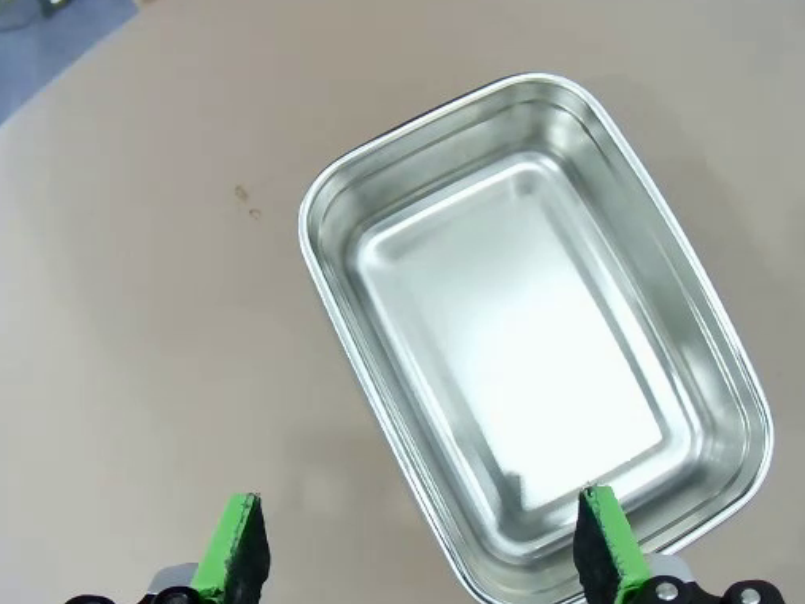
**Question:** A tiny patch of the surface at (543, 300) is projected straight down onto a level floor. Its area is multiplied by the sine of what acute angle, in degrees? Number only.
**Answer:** 89

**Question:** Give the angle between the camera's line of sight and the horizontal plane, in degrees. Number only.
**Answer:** 77

